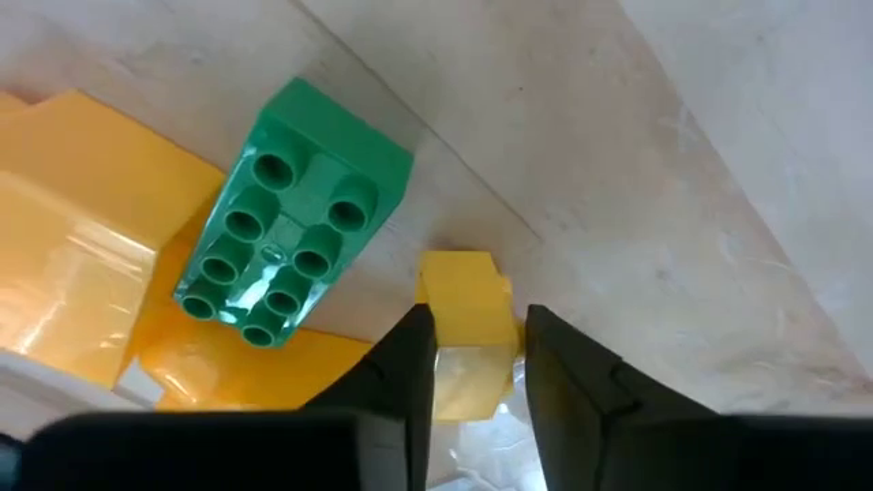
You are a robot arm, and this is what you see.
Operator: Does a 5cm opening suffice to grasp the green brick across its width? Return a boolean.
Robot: true
